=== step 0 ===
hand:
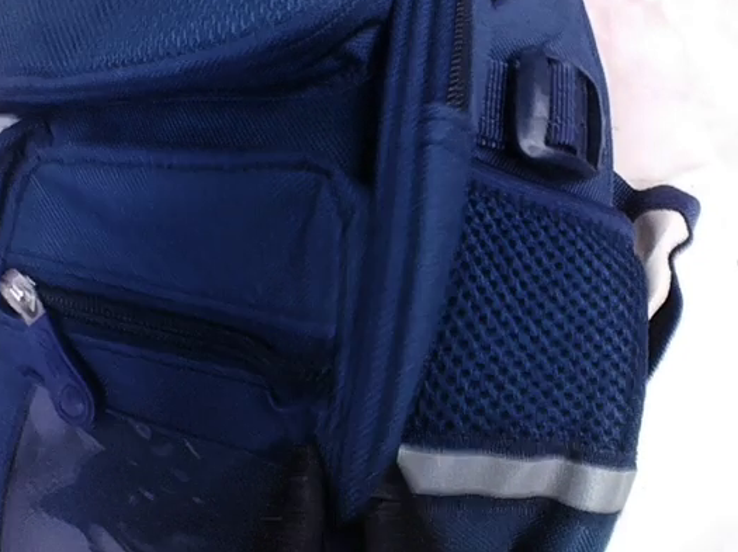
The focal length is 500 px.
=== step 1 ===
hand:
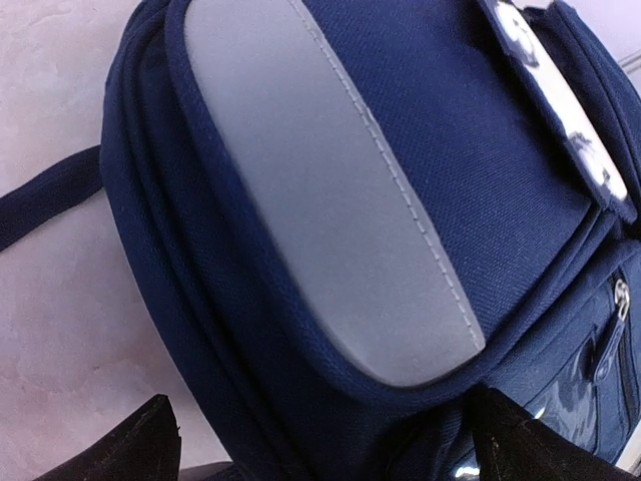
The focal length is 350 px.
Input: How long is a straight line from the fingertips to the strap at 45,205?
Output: 5.8 inches
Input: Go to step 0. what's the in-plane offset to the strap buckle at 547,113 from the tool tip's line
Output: 2.0 inches to the right and 2.4 inches up
